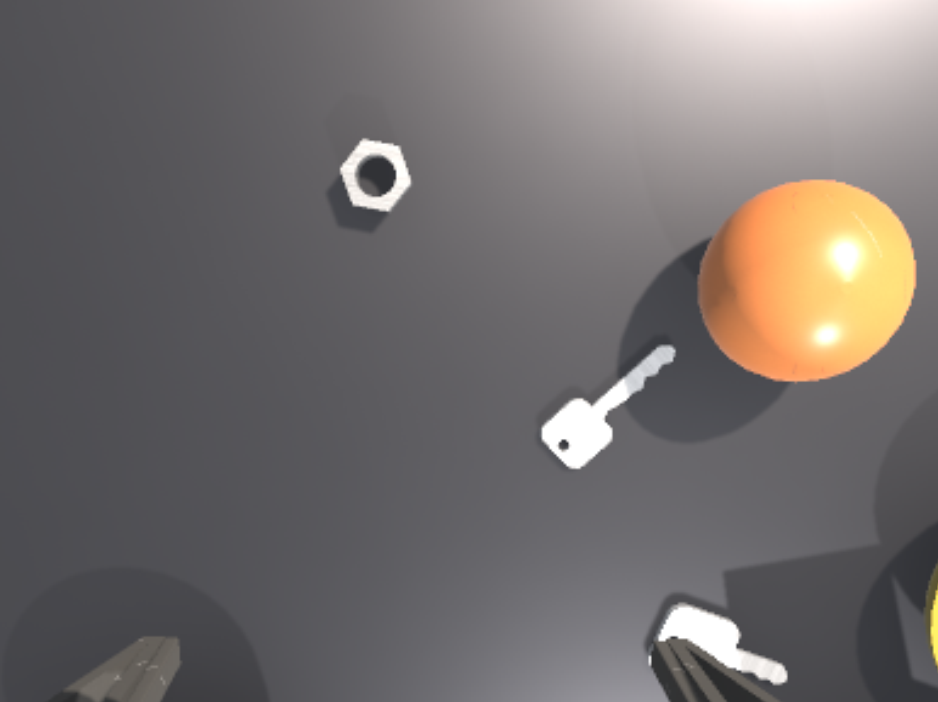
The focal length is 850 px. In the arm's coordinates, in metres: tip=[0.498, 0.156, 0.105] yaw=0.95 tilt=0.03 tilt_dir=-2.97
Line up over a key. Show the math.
Key: at (591, 419)
Where the gripper would land: (428, 413)
Offset right in the image ≈ 0.054 m
Offset up in the image ≈ 0.000 m
Image right, in the arm's axes = (cos(yaw), sin(yaw)) = (cos(0.95), sin(0.95)) = (0.582, 0.813)
Image up, in the arm's axes = (-sin(yaw), cos(yaw)) = (-0.813, 0.582)
Move = offset right · image right + offset up · image up = 0.054 · (0.582, 0.813) + 0.000 · (-0.813, 0.582) = (0.031, 0.044) m
Target = tip + move = (0.498, 0.156) + (0.031, 0.044) = (0.529, 0.200) m
Distance to move = √(0.031² + 0.044²) = 0.054 m
Already lined up (within 0.02 m)? 0.054 ≥ 0.02, so no
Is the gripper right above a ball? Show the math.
Ball: at (805, 280)
Where the gripper would land: (428, 413)
Offset right in the image ≈ 0.098 m
Offset up in the image ≈ 0.047 m
Image right, in the arm's axes = (cos(yaw), sin(yaw)) = (cos(0.95), sin(0.95)) = (0.582, 0.813)
Image up, in the arm's axes = (-sin(yaw), cos(yaw)) = (-0.813, 0.582)
Move = offset right · image right + offset up · image up = 0.098 · (0.582, 0.813) + 0.047 · (-0.813, 0.582) = (0.019, 0.107) m
Target = tip + move = (0.498, 0.156) + (0.019, 0.107) = (0.517, 0.263) m
Distance to move = √(0.019² + 0.107²) = 0.109 m
Lined up (within 0.02 m)? 0.109 ≥ 0.02, so no
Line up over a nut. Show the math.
Nut: at (365, 156)
Where the gripper would land: (428, 413)
Offset right in the image ≈ -0.019 m
Offset up in the image ≈ 0.082 m
Image right, in the arm's axes = (cos(yaw), sin(yaw)) = (cos(0.95), sin(0.95)) = (0.582, 0.813)
Image up, in the arm's axes = (-sin(yaw), cos(yaw)) = (-0.813, 0.582)
Move = offset right · image right + offset up · image up = -0.019 · (0.582, 0.813) + 0.082 · (-0.813, 0.582) = (-0.078, 0.032) m
Target = tip + move = (0.498, 0.156) + (-0.078, 0.032) = (0.420, 0.188) m
Distance to move = √((-0.078)² + 0.032²) = 0.084 m
Already lined up (within 0.02 m)? 0.084 ≥ 0.02, so no
